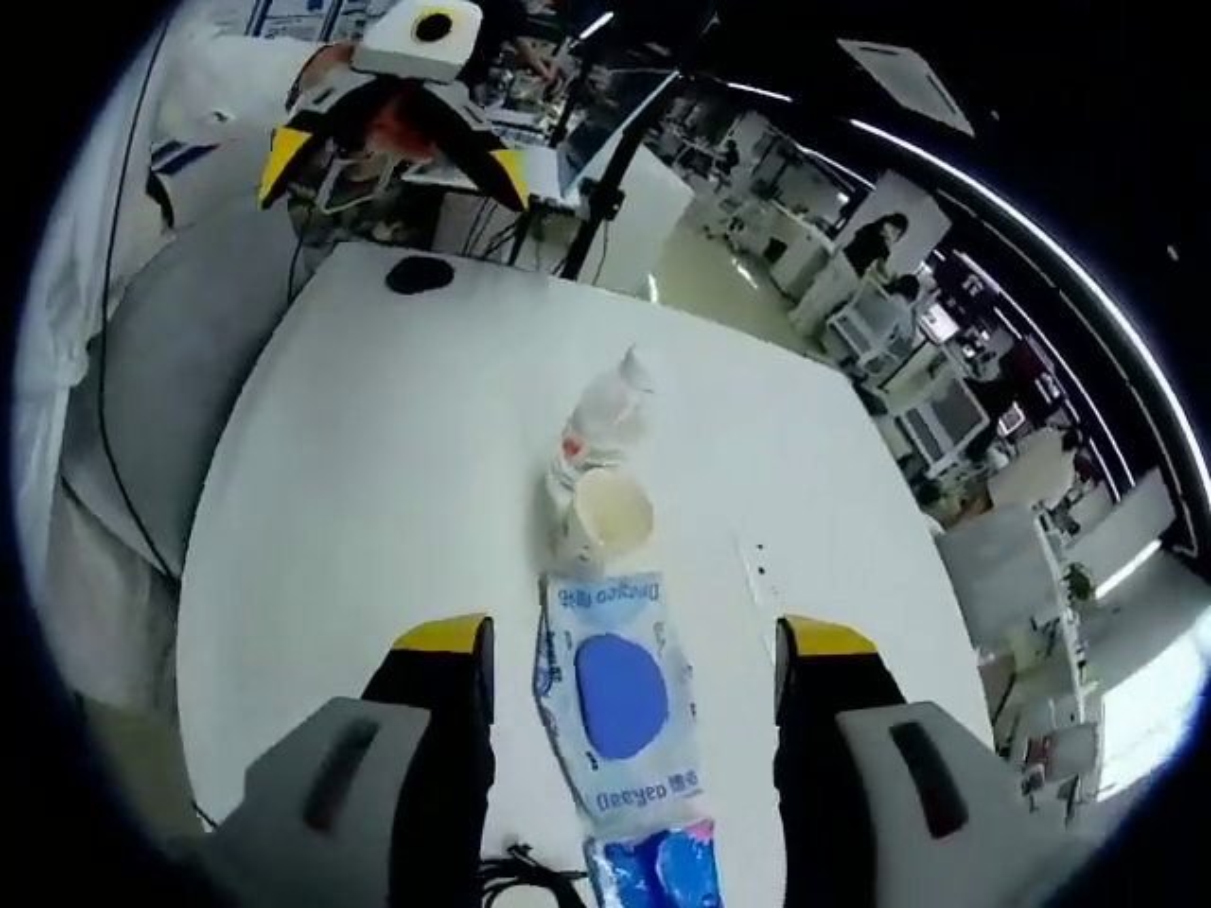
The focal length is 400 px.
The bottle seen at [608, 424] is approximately 0.052 m in width.
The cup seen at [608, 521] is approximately 0.064 m in width.
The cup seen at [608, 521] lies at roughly 0.295 m from the camera.
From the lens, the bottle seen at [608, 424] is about 0.294 m away.
